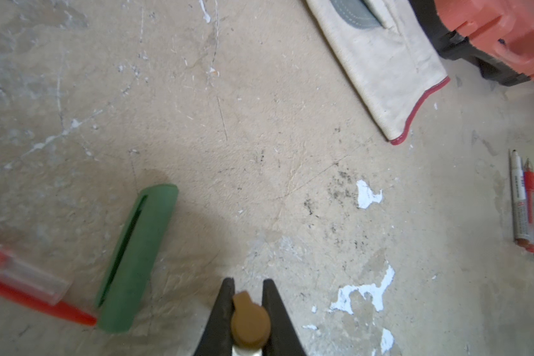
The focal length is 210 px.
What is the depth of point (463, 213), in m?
0.227
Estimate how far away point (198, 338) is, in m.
0.103
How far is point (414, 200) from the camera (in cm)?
19.5
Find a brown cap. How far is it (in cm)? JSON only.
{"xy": [251, 325], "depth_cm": 6.7}
